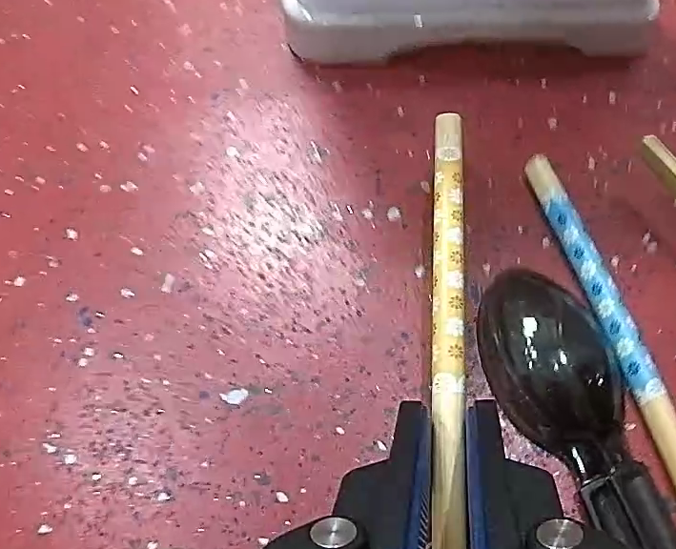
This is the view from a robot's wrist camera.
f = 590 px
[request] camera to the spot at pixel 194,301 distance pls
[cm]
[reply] 16.8 cm
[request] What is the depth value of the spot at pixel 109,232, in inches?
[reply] 7.3 in
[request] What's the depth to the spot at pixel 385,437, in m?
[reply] 0.142 m
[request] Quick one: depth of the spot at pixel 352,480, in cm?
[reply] 9.9 cm
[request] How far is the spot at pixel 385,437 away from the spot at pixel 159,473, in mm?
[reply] 60 mm
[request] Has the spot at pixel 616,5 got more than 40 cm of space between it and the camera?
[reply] No
